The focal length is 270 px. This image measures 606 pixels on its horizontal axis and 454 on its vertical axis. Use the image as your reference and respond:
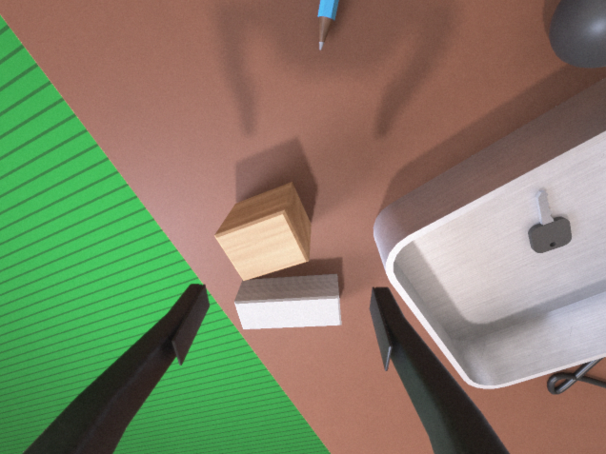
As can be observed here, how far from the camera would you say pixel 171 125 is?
0.570 feet

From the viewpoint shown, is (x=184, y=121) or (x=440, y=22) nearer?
(x=440, y=22)

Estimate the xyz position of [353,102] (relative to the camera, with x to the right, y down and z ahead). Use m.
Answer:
(0.030, -0.074, 0.162)

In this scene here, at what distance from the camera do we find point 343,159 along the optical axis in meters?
0.18

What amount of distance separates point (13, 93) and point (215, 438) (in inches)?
96.00

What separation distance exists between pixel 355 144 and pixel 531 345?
21.1cm

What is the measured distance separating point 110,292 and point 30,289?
1.462 ft

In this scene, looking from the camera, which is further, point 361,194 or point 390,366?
point 390,366

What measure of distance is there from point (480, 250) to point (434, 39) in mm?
143

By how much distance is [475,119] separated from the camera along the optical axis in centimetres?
16.2

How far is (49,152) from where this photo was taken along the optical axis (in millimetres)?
1085

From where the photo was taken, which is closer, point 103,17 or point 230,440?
point 103,17

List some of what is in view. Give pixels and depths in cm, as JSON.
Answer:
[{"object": "block", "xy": [266, 232], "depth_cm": 15.2}, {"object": "tray", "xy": [492, 256], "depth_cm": 20.3}, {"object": "key", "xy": [548, 228], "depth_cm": 18.6}]

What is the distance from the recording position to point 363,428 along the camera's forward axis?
1.094 ft

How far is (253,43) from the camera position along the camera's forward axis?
15.0 centimetres

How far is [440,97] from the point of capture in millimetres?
158

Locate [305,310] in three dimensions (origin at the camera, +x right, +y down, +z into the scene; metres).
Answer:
(0.002, 0.063, 0.206)

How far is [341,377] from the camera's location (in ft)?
0.94
